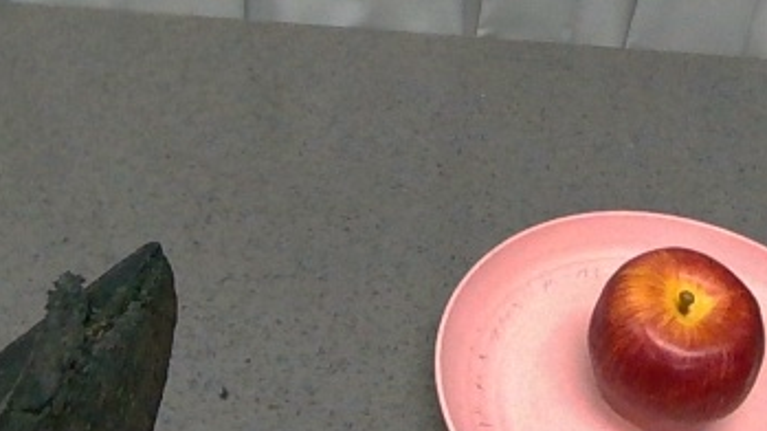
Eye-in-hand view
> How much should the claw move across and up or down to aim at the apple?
right: 3.5 in, down: 8.0 in
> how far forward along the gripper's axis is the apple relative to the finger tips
8.2 in
